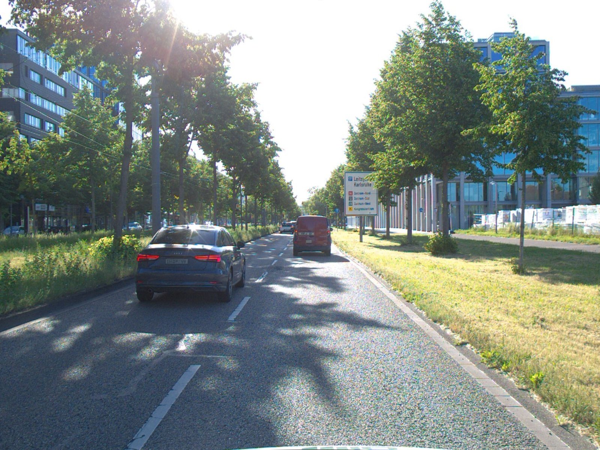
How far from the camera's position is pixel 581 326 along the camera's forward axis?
831 cm

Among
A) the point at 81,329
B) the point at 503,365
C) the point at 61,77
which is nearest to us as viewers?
the point at 503,365

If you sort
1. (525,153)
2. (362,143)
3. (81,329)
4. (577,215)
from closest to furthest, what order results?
(81,329) < (525,153) < (577,215) < (362,143)

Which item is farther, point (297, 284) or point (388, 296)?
point (297, 284)

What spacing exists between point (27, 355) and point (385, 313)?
541 cm

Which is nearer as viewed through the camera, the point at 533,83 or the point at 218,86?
the point at 533,83

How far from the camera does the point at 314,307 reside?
10.6 m

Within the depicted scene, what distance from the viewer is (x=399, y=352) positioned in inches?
277

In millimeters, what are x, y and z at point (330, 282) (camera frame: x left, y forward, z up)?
(-761, 14915, -1356)

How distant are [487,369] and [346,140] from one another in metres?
42.3

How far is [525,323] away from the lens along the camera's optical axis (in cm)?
829

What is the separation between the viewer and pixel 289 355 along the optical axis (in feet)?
22.6

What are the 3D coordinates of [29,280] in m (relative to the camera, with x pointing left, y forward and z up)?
(4.79, 10.88, -0.94)

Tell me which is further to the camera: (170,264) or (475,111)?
(475,111)

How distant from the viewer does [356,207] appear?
42849mm

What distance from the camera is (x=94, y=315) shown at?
31.8ft

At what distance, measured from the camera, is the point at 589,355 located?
6441mm

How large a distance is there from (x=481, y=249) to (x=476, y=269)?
11171 millimetres

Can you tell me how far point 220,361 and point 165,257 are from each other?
384 cm

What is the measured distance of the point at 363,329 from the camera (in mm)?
8503

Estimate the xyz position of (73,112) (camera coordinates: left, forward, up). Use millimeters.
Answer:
(17655, 47667, 8364)

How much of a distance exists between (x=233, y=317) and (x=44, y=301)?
324 centimetres

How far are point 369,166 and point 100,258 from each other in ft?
104
